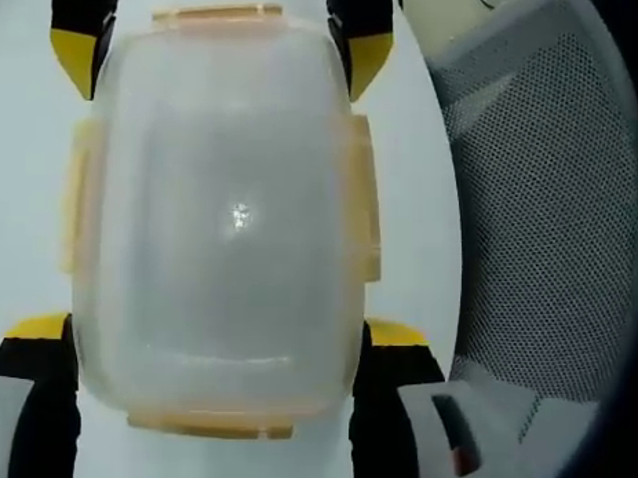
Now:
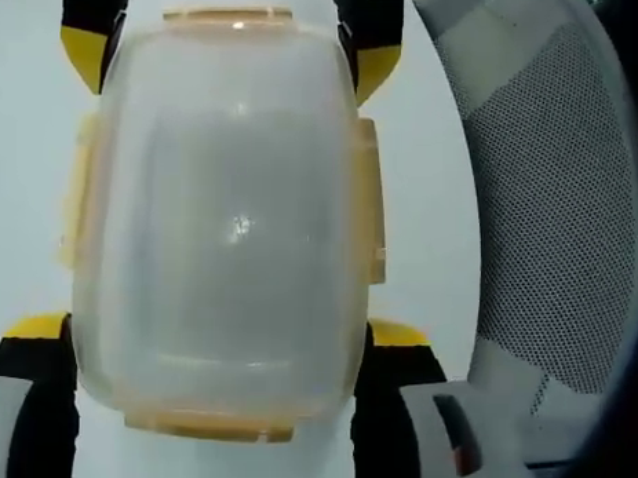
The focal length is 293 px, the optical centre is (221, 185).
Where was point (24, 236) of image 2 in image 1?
hidden
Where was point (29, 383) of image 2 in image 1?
on the gripper
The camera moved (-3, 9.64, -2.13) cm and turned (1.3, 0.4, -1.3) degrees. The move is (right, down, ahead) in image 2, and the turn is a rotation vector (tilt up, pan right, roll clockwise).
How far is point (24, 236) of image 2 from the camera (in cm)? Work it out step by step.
Match in image 1: hidden, so can't triangulate
Depth ≈ 17.6 cm
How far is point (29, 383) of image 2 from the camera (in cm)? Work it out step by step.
Match in image 1: it moves with the camera, so can't triangulate
Depth ≈ 5.0 cm
